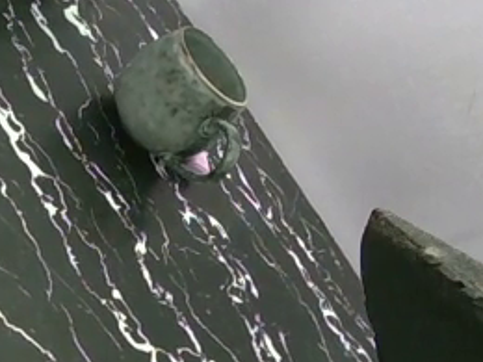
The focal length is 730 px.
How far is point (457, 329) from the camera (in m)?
0.099
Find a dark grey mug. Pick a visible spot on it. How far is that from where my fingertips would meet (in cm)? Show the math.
Where the fingertips would meet: pixel (156, 224), depth: about 14.9 cm
Dark grey mug: pixel (181, 93), depth: about 54.8 cm
Ahead = object depth - fingertip depth = 54.8 - 14.9 = 39.9 cm
Right of the fingertips: about 1.4 cm
Down from the fingertips: about -4.7 cm
Total distance = sqrt(ahead^2 + right^2 + down^2) = sqrt(39.9^2 + 1.4^2 + (-4.7)^2) = 40.2 cm
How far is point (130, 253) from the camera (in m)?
0.505
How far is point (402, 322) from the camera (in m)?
0.121
